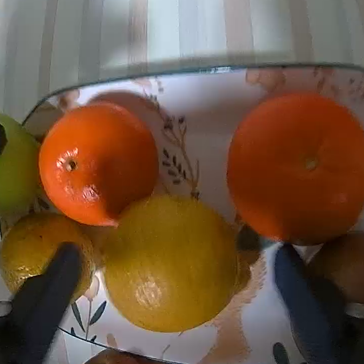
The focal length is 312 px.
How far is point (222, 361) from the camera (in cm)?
14.6
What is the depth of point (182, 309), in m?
0.113
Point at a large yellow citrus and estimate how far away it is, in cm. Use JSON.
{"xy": [172, 264], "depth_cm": 11.0}
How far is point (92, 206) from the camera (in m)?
0.140
